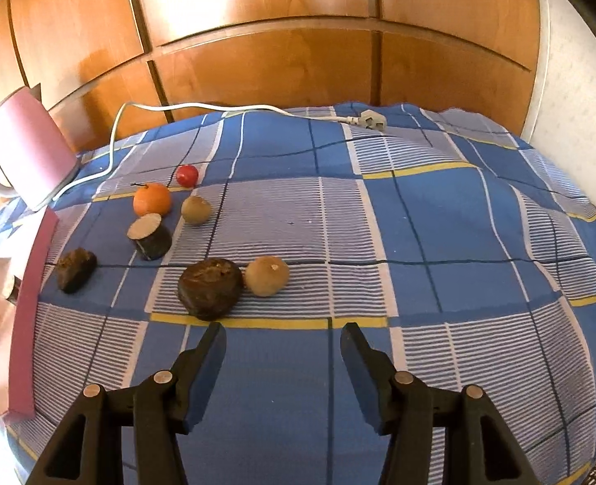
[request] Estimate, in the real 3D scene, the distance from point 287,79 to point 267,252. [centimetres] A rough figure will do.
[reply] Just about 33 cm.
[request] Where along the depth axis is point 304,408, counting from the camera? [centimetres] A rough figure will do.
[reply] 11 cm, roughly.
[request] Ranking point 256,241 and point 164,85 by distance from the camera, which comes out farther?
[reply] It would be point 164,85.
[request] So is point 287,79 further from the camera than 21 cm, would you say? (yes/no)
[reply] Yes.
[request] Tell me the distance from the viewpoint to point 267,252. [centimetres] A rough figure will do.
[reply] Its depth is about 19 cm.
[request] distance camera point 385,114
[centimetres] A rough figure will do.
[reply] Approximately 36 cm.
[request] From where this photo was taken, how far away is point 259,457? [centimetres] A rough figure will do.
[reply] Maybe 9 cm.
